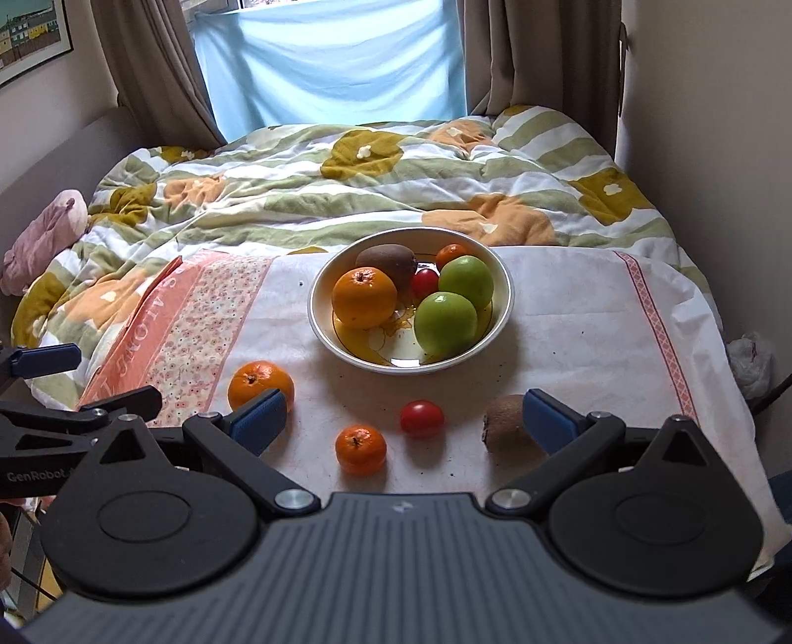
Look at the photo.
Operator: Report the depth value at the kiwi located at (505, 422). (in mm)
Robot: 240 mm.
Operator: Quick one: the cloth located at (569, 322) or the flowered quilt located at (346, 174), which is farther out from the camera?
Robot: The flowered quilt.
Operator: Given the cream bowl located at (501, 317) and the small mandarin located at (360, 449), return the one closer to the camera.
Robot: The small mandarin.
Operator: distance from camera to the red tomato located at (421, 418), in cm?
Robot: 27.0 cm.
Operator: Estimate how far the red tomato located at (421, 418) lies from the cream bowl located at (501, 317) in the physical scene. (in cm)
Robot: 11.6 cm.
